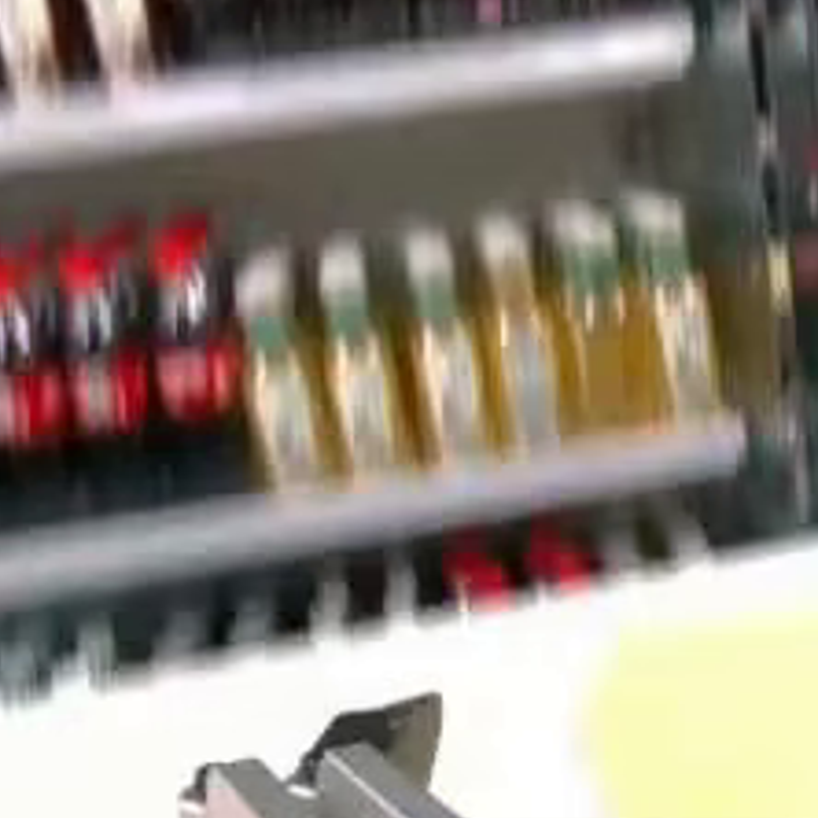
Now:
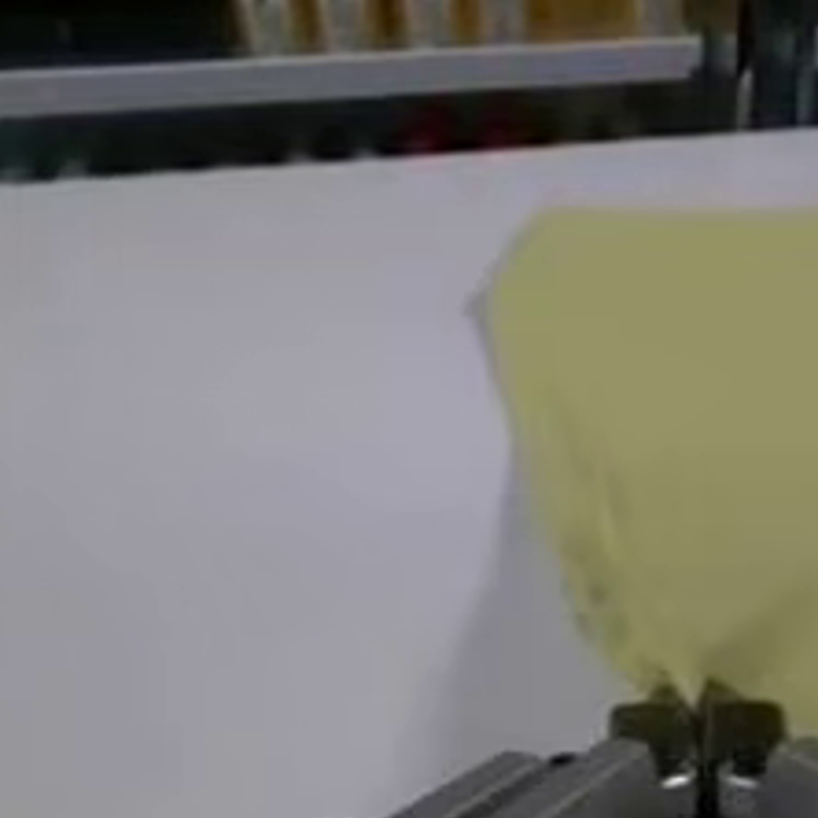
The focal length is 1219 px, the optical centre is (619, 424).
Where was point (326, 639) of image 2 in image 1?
out of view
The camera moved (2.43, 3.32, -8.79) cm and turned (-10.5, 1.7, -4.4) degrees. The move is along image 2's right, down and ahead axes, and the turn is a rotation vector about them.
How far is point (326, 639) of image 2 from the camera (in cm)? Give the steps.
Same point in image 1: out of view, so can't triangulate
Estimated depth ≈ 34.2 cm
